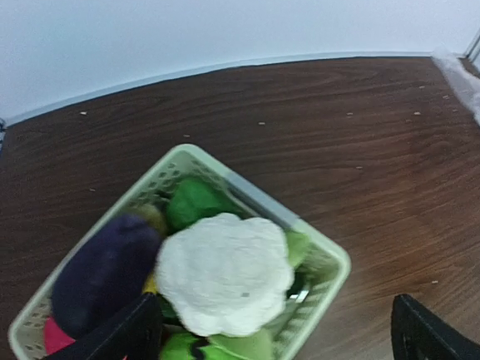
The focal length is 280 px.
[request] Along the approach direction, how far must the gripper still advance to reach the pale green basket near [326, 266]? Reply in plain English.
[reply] Projected onto the approach axis, the distance from the fingertips to the pale green basket near [326, 266] comes to 129 mm.
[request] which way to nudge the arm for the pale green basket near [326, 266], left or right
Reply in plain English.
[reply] Relative to the gripper, the pale green basket near [326, 266] is on the right.
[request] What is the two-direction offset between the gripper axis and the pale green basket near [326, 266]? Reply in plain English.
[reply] The alignment correction needed for the pale green basket near [326, 266] in the gripper's frame is 48 mm right and 102 mm down.
